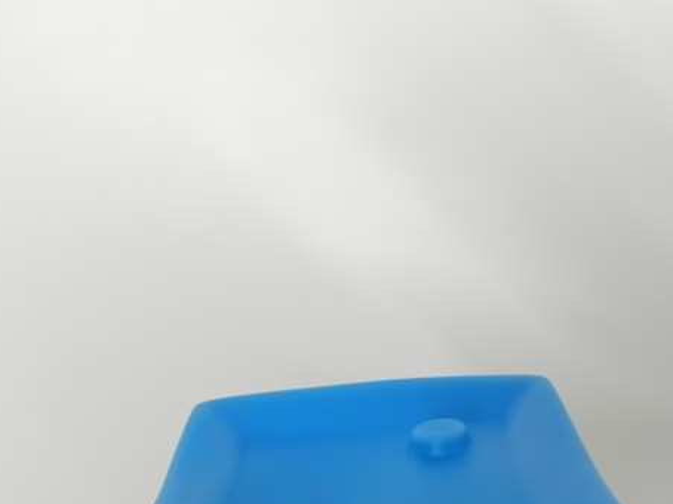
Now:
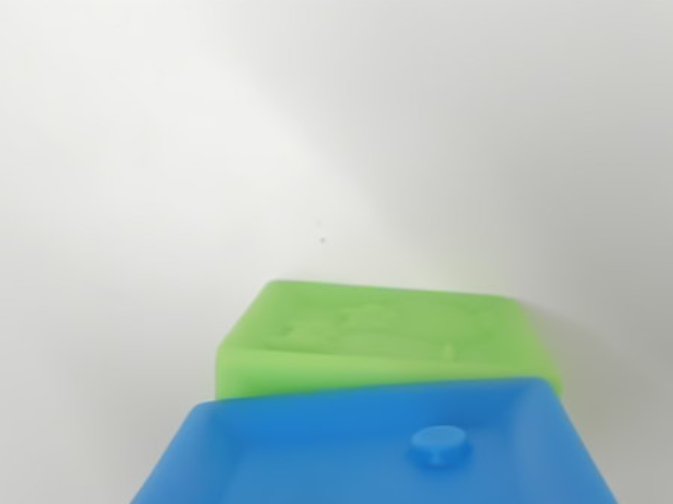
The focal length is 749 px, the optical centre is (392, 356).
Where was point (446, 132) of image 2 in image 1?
out of view
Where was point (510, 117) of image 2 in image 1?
out of view
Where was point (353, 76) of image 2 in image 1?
out of view
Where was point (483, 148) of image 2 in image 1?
out of view
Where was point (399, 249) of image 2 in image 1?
out of view
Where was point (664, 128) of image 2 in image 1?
out of view
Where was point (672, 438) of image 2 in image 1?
out of view
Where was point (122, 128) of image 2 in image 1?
out of view
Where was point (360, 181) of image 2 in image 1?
out of view
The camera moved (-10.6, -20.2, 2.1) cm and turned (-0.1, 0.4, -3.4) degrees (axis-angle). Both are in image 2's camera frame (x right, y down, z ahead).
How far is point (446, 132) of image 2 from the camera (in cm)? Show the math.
In image 1: out of view, so can't triangulate
Depth by eye ~ 15.2 cm
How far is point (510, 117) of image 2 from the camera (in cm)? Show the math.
In image 1: out of view, so can't triangulate
Depth by eye ~ 15.1 cm
